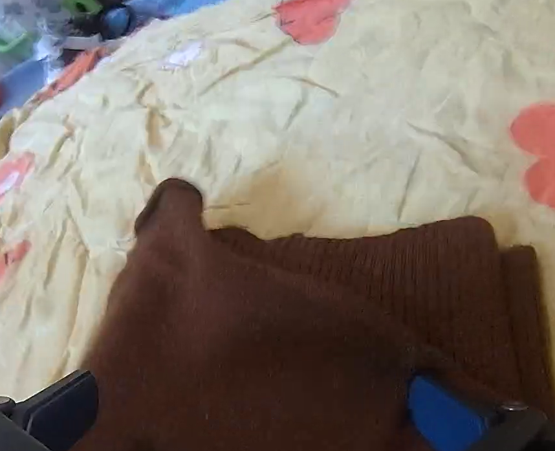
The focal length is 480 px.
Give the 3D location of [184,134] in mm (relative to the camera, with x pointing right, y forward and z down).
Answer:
(-70, 360, -70)

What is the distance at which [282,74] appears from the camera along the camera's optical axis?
1.175ft

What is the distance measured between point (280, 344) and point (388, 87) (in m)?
0.19

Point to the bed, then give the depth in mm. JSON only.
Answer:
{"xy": [391, 56], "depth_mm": 310}

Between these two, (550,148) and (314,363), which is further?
(550,148)

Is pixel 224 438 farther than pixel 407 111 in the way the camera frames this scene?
No

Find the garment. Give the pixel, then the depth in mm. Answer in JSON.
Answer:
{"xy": [261, 346], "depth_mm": 175}

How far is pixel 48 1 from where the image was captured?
6.888ft

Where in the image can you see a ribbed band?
(454, 268)

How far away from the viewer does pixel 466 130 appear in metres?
0.23

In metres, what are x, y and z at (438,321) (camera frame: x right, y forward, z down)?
(0.056, 0.158, 0.033)

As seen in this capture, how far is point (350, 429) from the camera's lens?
12.9 cm

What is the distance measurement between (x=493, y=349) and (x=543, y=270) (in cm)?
4.2

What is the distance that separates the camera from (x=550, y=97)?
0.718ft

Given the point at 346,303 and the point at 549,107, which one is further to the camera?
the point at 549,107

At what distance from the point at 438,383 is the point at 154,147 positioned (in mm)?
306

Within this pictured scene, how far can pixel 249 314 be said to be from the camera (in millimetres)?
185

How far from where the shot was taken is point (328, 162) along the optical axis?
0.26 meters

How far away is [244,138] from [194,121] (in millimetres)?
73

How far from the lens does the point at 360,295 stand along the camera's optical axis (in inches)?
6.93
